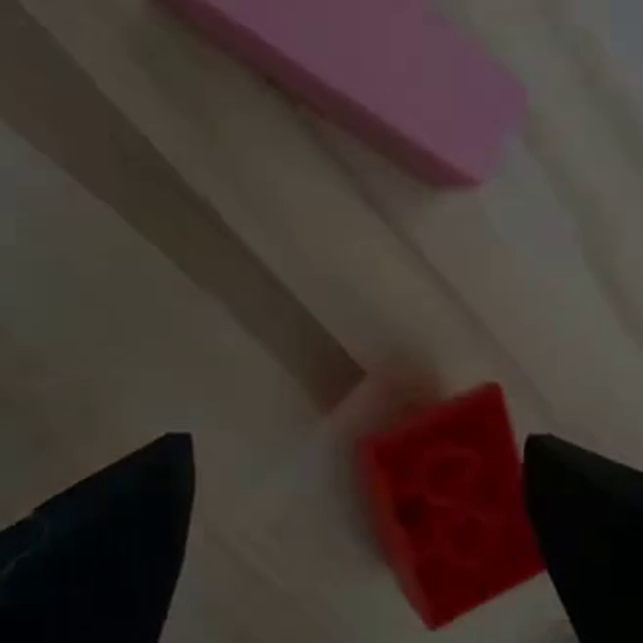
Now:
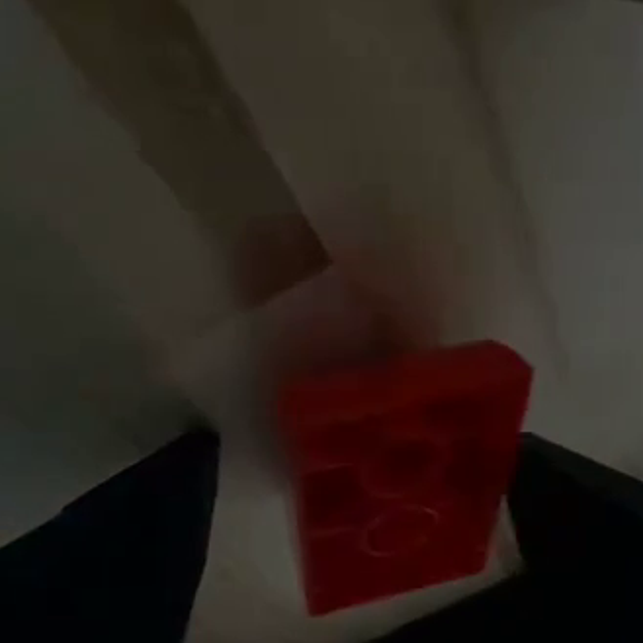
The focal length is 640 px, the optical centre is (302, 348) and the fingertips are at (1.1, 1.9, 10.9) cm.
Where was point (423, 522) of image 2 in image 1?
[477, 528]
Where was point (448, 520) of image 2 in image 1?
[494, 524]
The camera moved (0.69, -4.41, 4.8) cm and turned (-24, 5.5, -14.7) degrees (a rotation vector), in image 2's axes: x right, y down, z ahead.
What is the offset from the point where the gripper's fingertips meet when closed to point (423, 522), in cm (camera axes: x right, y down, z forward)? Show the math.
In image 1: (477, 528)
Lens distortion: small
With the camera's turn undone = (477, 528) rotated by (24, -5.5, 14.7) degrees = (392, 285)
Parallax in y = 285 - 522 = -237 px
Pixels from centre = 285 - 348 = -63 px
Depth = (focal length · move down - pixels from centre · move ahead) / parallax = (640 · (-4.41) - (-63) · 4.8) / (-237) = (-2822.4 - (-302.4)) / (-237) = -2520 / (-237) = 10.6 cm
Right of the camera = (x - centre x) · depth / focal length = (423 - 302) · 10.6 / 640 = 2.0 cm
Down from the camera = (y - centre y) · depth / focal length = (522 - 348) · 10.6 / 640 = 2.9 cm
Offset = (right, down, depth) - fingertips = (2.0, 2.9, 10.6) - (1.1, 1.9, 10.9) = (0.9, 1.0, -0.3) cm
Is that point where the fingertips would close? yes
